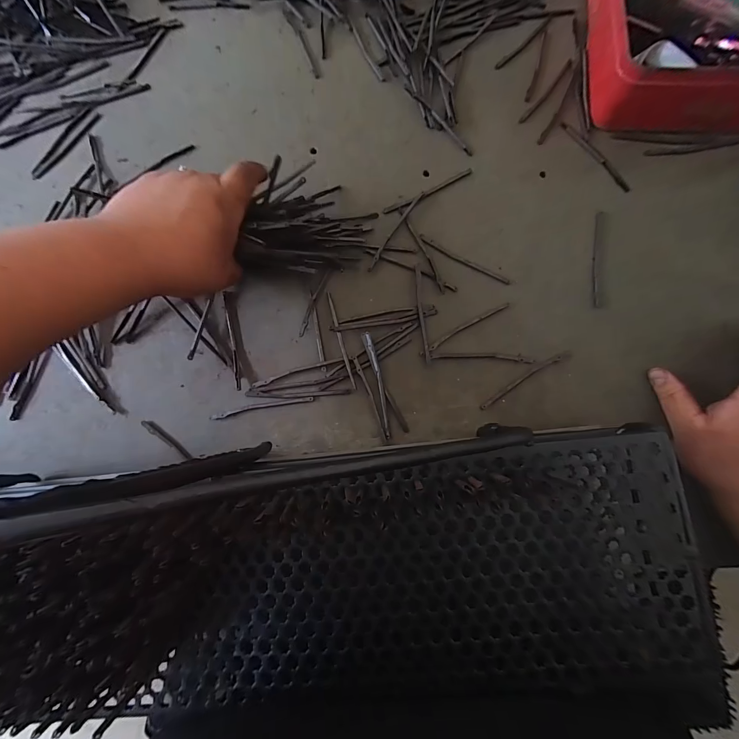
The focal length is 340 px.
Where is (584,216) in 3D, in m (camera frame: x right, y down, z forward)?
(0.209, -0.148, 0.326)

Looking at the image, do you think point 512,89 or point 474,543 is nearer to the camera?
point 474,543

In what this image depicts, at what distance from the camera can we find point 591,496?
0.210 metres

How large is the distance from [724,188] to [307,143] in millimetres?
412

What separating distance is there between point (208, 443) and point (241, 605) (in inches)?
5.77

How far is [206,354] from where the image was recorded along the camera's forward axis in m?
0.322

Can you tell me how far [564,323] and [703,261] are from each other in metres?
0.142

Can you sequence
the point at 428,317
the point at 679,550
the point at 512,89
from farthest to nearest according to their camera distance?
the point at 512,89
the point at 428,317
the point at 679,550

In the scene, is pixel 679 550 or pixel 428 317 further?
pixel 428 317

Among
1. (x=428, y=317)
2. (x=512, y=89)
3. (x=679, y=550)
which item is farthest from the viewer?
(x=512, y=89)

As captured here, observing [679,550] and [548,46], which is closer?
[679,550]

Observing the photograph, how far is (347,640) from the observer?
0.208 metres

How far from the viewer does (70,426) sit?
1.051 ft

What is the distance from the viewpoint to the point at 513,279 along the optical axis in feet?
1.058

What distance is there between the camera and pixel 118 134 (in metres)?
0.366

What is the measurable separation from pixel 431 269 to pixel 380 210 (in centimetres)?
8.1

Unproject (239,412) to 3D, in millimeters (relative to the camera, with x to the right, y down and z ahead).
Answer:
(-122, 40, 316)

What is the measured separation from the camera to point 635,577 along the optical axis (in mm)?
202

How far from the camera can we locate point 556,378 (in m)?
0.313

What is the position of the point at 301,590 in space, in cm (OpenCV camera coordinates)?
(-4.3, 14.1, 21.5)

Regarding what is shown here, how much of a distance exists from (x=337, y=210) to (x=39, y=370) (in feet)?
1.089

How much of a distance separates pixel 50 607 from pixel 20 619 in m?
0.018

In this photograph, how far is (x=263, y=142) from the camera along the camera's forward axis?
0.350 meters
